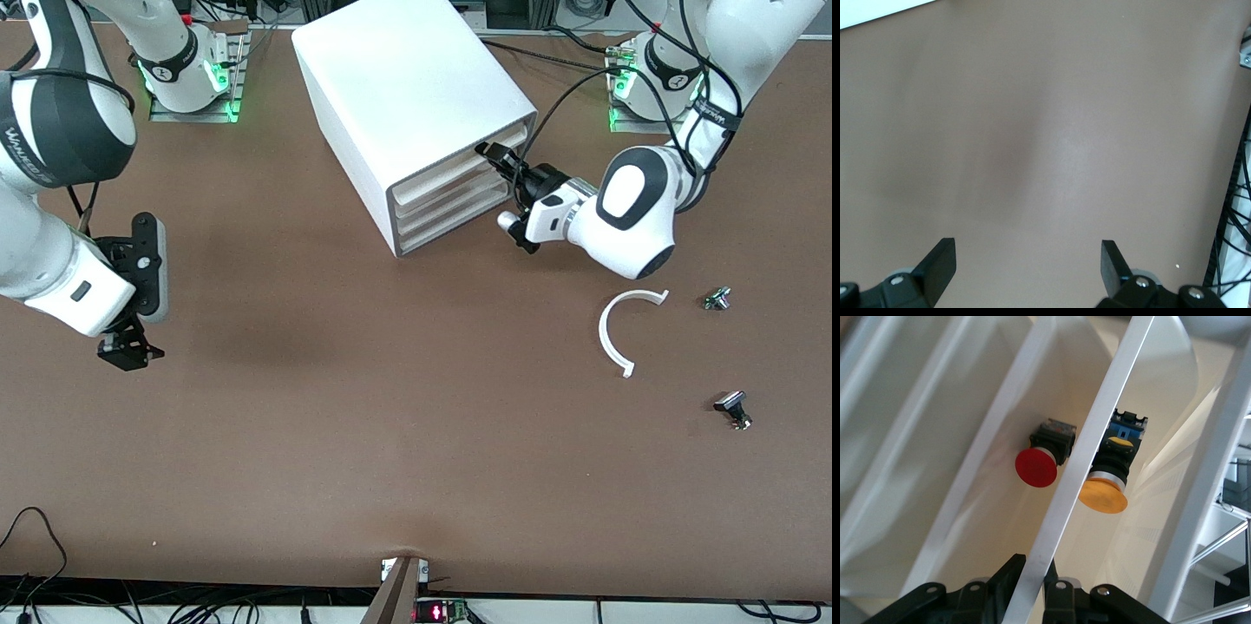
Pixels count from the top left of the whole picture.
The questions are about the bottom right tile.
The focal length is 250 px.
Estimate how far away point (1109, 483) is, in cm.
18.6
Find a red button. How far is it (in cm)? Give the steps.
Position in the image: (1036, 467)
Opposite edges: (1015, 467), (1056, 467)
Size in the image = 1056 - 1015 = 41 px
Physical size ≈ 3.5 cm
Distance from the camera = focal length · physical size / size in the image = 250 · 3.5 / 41 = 21.3 cm
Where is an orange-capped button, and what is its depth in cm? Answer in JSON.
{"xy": [1104, 496], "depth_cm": 19.4}
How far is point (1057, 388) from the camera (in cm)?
23.8
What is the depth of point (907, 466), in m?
0.193
